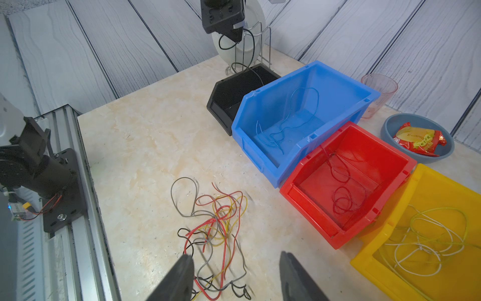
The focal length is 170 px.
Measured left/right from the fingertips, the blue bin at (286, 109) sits 117 millimetres right.
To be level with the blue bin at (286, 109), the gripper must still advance 358 millimetres.
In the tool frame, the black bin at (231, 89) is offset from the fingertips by 19 millimetres left, 46 millimetres up and 406 millimetres forward.
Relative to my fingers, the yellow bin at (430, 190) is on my right.
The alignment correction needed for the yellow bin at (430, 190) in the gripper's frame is 298 millimetres right and 67 millimetres down.
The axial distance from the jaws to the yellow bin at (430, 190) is 154 millimetres.
